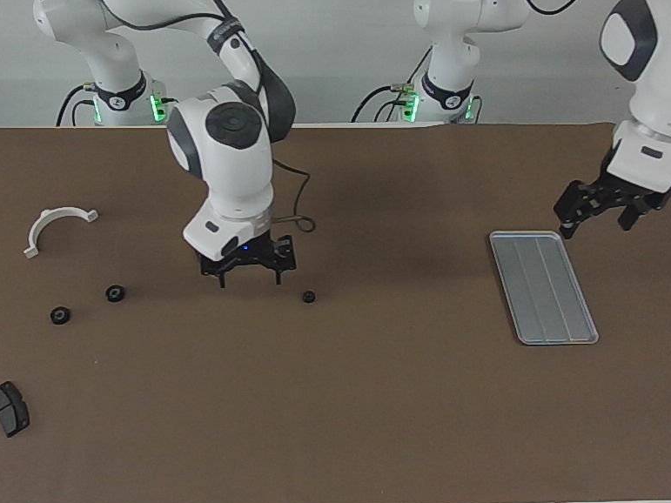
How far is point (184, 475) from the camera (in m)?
0.804
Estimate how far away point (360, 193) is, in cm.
113.5
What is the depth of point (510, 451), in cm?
83.2
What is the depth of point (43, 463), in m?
0.809
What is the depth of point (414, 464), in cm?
81.8
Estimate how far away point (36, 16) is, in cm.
107.8
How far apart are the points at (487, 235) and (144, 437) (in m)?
0.733
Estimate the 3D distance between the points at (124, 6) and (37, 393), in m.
0.617
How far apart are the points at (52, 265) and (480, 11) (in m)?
1.007
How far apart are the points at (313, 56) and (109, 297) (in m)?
1.207
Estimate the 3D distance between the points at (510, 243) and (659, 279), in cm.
28.3
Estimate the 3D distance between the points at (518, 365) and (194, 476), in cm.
56.2
